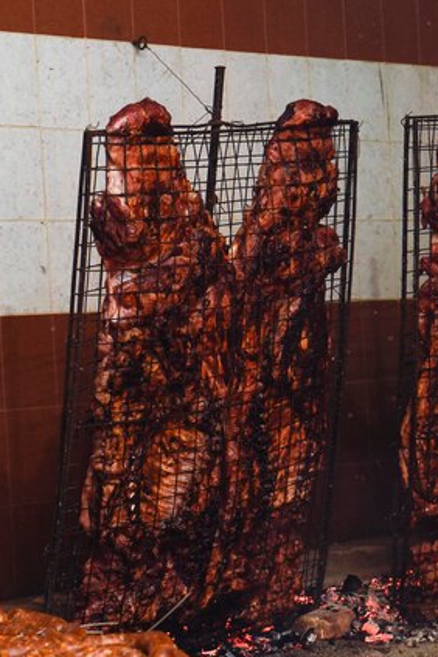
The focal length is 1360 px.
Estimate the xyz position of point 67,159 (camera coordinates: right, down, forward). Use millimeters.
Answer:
(-796, -889, 7206)

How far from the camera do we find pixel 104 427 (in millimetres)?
5643

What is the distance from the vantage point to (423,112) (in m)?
8.65

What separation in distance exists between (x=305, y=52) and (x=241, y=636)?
366cm

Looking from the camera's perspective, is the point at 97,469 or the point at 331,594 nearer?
the point at 97,469

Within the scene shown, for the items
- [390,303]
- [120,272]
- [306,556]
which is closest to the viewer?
[120,272]

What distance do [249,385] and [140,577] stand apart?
3.16ft

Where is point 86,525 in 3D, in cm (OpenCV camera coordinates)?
(-56, 84, 577)

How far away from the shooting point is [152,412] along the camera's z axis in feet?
18.8

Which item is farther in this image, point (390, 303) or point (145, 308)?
point (390, 303)

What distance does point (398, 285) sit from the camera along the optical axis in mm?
8471

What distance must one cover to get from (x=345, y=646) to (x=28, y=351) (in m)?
2.26

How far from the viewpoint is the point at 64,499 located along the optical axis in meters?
5.68

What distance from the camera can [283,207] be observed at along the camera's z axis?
6003 millimetres

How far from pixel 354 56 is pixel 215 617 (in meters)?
3.76

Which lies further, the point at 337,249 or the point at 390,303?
the point at 390,303

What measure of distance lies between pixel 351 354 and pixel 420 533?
1809mm

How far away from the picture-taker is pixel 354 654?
5930 mm

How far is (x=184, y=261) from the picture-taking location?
18.7 ft

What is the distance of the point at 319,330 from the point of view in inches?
246

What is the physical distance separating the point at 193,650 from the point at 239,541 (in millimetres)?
532

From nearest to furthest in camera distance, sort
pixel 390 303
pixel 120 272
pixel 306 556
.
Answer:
1. pixel 120 272
2. pixel 306 556
3. pixel 390 303

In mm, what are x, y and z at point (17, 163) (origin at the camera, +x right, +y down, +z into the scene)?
(-1034, -846, 7055)
